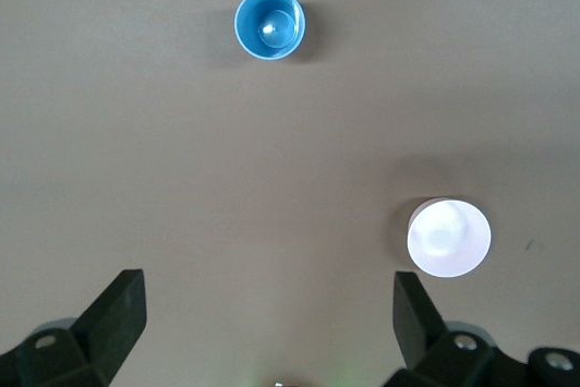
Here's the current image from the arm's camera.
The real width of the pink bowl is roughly 0.123 m.
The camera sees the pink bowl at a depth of 0.633 m.
